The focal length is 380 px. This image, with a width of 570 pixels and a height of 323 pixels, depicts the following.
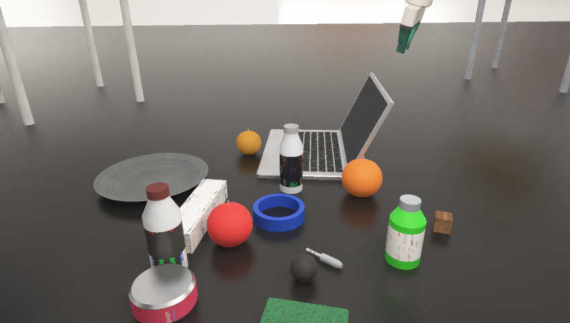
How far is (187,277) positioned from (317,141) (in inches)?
23.62

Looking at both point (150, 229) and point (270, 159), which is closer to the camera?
point (150, 229)

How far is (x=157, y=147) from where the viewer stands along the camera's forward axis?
103.2 centimetres

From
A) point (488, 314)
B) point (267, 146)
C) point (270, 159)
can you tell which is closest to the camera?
point (488, 314)

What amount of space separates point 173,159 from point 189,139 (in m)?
0.175

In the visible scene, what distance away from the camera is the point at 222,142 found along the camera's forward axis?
3.479 feet

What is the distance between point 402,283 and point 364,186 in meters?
0.227

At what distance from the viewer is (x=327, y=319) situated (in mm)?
435

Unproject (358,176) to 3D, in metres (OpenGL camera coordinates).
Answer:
(0.142, -0.029, -0.732)

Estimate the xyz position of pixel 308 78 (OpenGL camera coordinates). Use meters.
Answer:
(0.115, 0.400, -1.825)

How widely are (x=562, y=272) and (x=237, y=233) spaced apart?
1.611 feet

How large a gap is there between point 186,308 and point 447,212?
0.458 metres

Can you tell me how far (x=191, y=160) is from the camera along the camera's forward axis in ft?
2.969

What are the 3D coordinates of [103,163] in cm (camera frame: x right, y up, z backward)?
(-44.8, -0.6, -93.4)

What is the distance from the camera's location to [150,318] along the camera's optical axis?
0.469 m

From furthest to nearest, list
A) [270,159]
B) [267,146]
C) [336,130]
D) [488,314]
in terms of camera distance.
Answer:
[336,130] → [267,146] → [270,159] → [488,314]

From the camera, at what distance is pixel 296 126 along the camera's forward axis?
0.746 metres

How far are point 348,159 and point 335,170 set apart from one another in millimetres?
44

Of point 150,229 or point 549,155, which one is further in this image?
point 549,155

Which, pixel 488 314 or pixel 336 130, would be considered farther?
pixel 336 130

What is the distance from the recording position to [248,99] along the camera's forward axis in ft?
4.830

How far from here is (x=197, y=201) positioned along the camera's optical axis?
68.4 centimetres

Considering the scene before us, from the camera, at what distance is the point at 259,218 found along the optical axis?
670 mm
